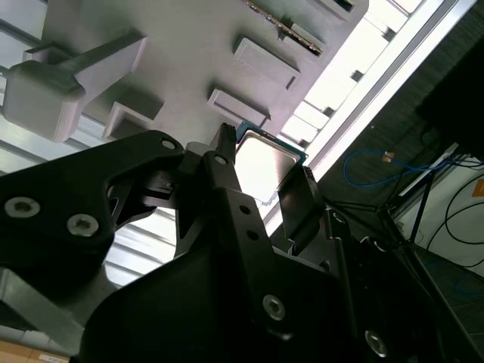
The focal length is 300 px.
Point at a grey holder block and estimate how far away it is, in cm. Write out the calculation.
Location: (225, 103)
Endpoints: (211, 96), (261, 125)
Size in the image = √((261 − 211)² + (125 − 96)²) = 58 px
Physical size ≈ 5.3 cm
Depth = focal length × physical size / size in the image = 300 × 5.3 / 58 = 27.4 cm
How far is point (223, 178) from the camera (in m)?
0.11
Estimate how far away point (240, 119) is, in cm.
27.6
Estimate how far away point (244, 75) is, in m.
0.26
